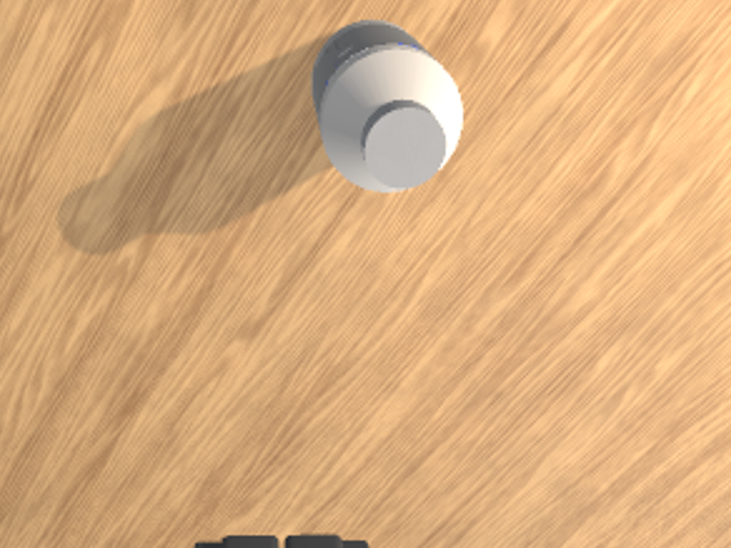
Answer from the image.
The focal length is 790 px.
[request] Which is nearer to us in this shot, the spot at (456, 494) or the bottle near (384, 106)?
[reply] The bottle near (384, 106)
[request] I'd like the distance from the camera to the spot at (91, 113).
[reply] 39.6 cm
[request] Let me know whether the spot at (118, 369) is farther from the camera than 20 cm. (yes/no)
[reply] Yes
